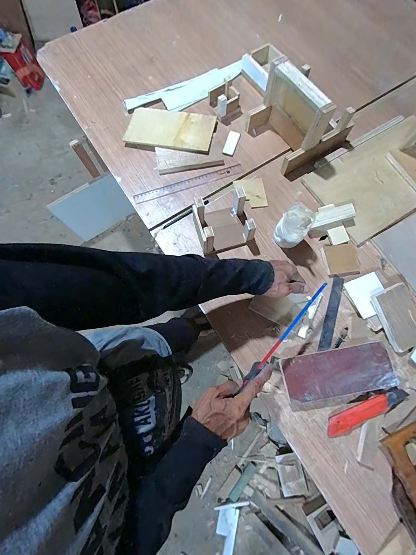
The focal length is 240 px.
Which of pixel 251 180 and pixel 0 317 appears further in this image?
pixel 251 180

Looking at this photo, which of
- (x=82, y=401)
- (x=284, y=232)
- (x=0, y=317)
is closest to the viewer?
(x=0, y=317)

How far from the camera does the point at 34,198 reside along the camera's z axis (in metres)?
1.54

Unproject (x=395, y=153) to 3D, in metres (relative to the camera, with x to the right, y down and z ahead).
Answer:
(0.502, -0.332, 0.654)

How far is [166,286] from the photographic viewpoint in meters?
0.36

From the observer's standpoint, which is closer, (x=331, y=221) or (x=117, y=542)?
(x=117, y=542)

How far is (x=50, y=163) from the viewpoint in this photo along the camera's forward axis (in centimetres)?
159.8

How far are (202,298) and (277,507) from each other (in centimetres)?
112.9

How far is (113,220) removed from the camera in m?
1.43

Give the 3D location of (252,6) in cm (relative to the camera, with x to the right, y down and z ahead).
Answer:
(14.7, -90.3, 81.8)

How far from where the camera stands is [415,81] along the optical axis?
0.76 meters

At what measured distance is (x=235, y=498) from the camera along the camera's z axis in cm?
104.7

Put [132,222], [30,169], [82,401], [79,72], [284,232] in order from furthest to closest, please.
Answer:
1. [30,169]
2. [132,222]
3. [79,72]
4. [284,232]
5. [82,401]

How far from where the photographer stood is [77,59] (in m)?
0.78

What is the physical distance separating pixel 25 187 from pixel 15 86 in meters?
0.87

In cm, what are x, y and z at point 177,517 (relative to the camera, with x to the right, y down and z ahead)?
(-13.3, 105.0, 107.2)

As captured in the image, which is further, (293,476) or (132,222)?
(132,222)

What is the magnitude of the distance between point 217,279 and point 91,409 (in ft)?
0.81

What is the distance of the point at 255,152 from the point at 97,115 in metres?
0.47

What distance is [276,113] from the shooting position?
66.9 cm

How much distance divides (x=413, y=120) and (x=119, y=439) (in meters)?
1.03

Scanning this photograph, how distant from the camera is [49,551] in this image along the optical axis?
17.1 centimetres

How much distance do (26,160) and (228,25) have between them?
1510 mm
